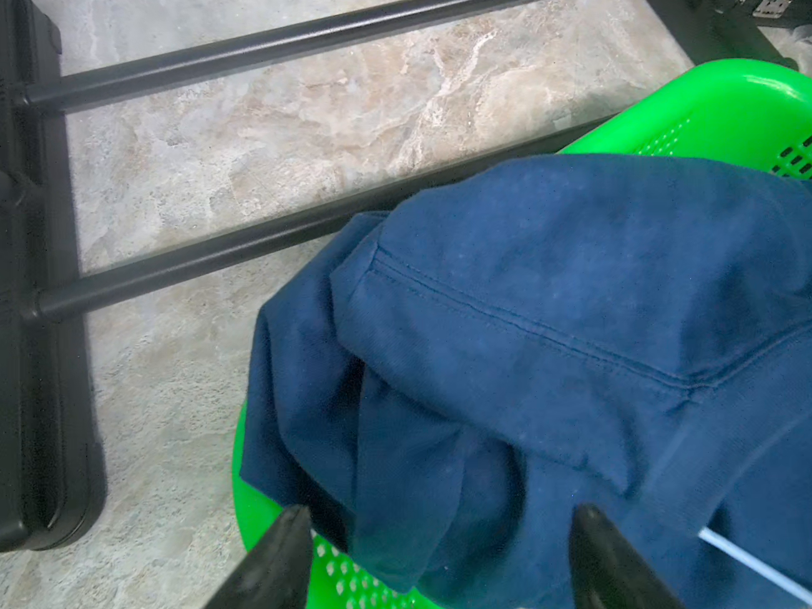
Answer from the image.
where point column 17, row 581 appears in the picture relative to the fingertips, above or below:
below
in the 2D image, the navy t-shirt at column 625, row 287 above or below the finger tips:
above
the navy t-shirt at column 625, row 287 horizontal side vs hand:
right
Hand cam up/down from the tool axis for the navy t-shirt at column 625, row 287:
up
